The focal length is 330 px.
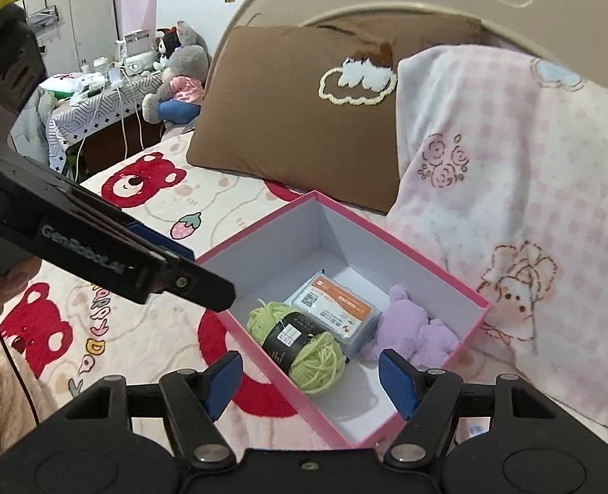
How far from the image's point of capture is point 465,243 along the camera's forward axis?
0.369m

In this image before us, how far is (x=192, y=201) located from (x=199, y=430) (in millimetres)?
676

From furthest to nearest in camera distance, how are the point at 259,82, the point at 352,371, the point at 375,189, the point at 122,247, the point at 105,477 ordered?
1. the point at 259,82
2. the point at 375,189
3. the point at 352,371
4. the point at 122,247
5. the point at 105,477

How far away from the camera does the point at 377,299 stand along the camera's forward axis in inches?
17.74

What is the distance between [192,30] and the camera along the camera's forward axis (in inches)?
44.21

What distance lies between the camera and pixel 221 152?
0.730 m

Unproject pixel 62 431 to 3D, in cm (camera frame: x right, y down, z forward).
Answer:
(-5.4, 3.8, 5.0)

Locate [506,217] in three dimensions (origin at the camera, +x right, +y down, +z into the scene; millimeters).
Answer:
(229, -40, 328)

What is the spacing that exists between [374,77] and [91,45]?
280.0cm

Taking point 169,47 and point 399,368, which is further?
point 169,47

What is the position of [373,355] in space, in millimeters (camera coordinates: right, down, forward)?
(82, 128, 375)

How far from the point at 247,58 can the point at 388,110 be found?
1.339 feet

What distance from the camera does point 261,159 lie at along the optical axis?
67.1cm

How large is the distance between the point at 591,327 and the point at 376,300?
294mm

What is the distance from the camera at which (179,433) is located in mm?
57

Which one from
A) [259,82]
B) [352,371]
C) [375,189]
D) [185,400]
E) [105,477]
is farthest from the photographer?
[259,82]

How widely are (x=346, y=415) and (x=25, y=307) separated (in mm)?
624

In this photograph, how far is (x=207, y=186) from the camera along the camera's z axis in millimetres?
723

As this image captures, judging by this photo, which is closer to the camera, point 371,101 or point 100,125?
point 371,101

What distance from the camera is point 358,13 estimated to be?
0.525 m

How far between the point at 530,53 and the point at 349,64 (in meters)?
0.295

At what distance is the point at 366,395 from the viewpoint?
13.94 inches

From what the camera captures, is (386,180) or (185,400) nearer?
(185,400)
